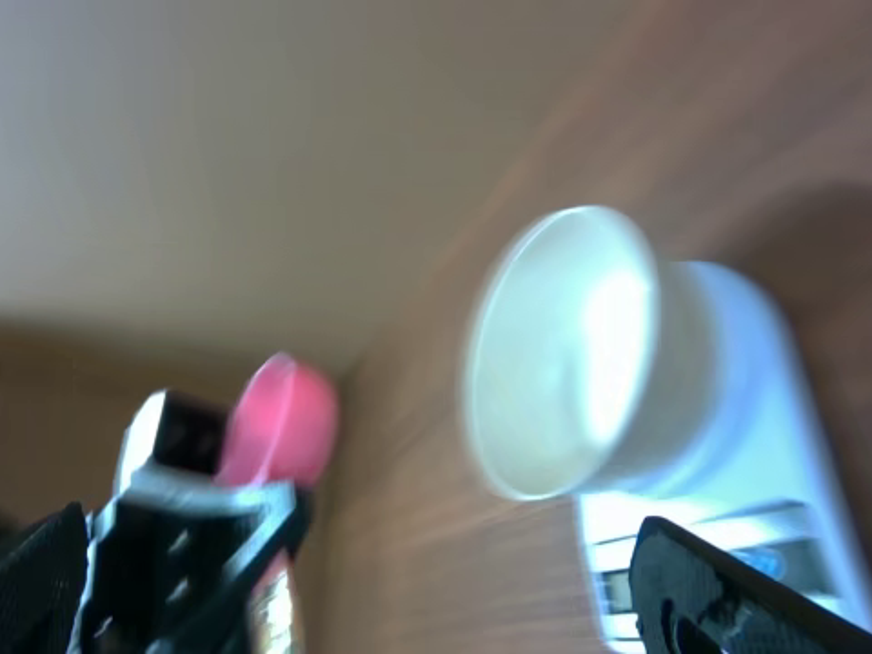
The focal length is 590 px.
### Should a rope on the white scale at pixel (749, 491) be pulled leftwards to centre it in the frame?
yes

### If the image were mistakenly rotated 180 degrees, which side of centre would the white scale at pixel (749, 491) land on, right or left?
left

